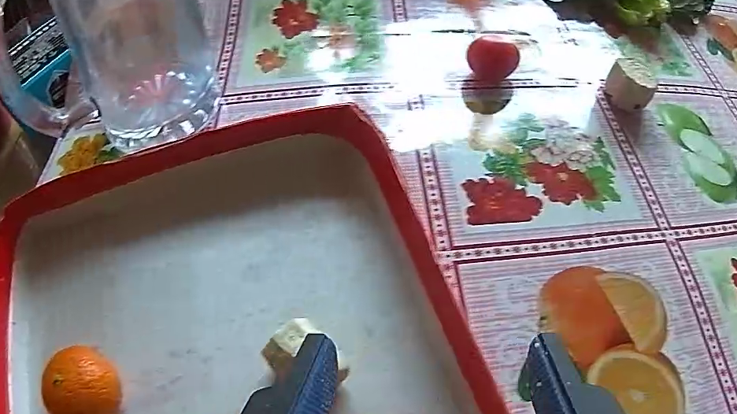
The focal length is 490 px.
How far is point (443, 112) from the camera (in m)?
0.284
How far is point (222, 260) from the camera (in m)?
0.210
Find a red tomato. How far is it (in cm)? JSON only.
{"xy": [492, 53], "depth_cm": 28.6}
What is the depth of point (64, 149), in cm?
24.7
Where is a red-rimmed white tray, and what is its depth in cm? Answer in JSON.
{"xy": [168, 259], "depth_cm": 20.6}
